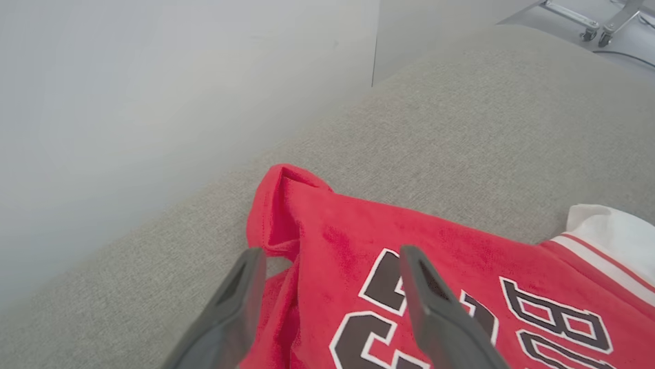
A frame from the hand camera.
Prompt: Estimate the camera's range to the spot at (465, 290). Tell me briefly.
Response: I'd say 0.216 meters.

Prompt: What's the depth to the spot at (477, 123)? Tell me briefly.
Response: 0.368 meters from the camera.

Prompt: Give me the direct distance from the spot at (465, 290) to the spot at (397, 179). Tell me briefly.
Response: Roughly 0.127 meters in a straight line.

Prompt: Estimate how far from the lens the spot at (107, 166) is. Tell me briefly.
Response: About 0.397 meters.

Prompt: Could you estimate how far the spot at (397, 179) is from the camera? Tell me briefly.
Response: Maybe 0.316 meters.

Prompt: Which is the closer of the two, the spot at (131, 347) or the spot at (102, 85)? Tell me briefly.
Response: The spot at (131, 347) is closest.

